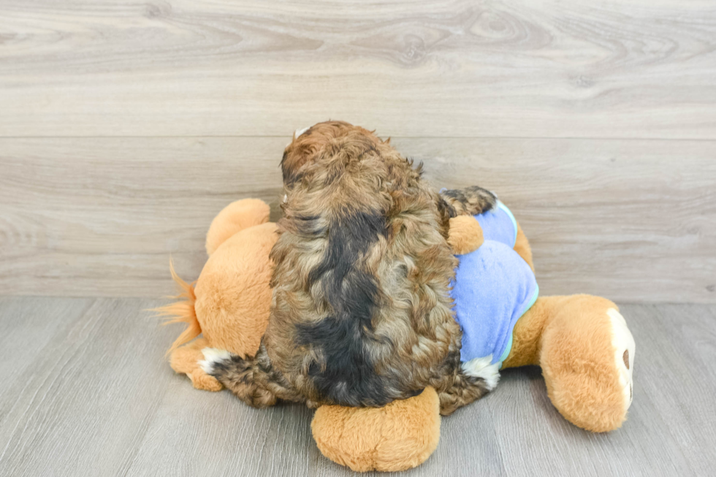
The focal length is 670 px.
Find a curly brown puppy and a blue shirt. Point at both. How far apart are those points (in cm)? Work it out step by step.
Curly brown puppy: at (359, 281), depth: about 56.2 cm
Blue shirt: at (492, 289), depth: about 65.4 cm
Offset across the image: about 13.1 cm
Depth offset = 65.4 - 56.2 = 9.2 cm
Distance = sqrt(offset across the image^2 + depth offset^2) = sqrt(13.1^2 + 9.2^2) = 16.0 cm
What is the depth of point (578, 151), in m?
0.786
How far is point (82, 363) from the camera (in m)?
0.776
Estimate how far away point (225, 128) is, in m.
0.788
